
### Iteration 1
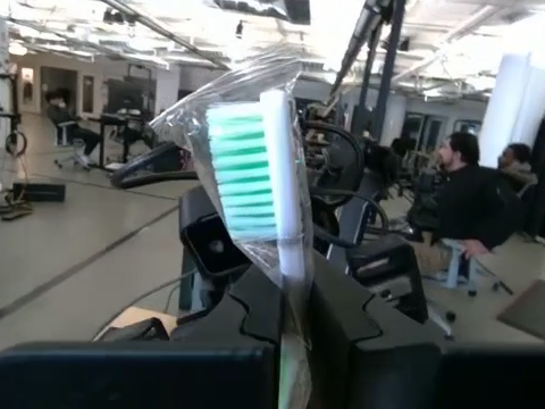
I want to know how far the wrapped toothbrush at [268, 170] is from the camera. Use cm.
8
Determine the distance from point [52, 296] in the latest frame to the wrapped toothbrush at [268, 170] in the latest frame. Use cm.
282

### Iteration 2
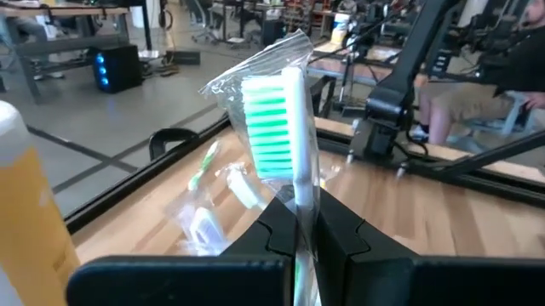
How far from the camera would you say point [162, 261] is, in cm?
4
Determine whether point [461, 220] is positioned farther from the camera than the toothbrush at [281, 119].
yes
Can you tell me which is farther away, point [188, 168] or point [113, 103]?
point [113, 103]

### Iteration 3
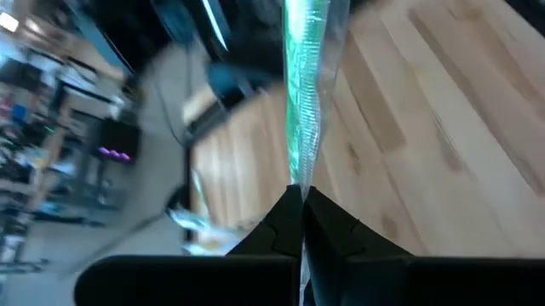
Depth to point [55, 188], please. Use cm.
356
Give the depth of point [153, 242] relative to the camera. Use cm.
281
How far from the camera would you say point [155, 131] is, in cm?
361
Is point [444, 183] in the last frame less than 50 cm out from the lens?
yes
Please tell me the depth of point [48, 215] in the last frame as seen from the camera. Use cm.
348
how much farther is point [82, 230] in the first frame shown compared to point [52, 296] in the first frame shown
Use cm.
119
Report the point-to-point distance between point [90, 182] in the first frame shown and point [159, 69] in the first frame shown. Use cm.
189
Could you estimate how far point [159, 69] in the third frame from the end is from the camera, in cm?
519
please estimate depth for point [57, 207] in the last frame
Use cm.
353
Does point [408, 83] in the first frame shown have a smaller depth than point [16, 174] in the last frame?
no
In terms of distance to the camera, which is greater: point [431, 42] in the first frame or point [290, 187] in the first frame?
point [431, 42] in the first frame
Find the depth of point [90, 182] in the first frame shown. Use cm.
500
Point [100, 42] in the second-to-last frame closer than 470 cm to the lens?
yes
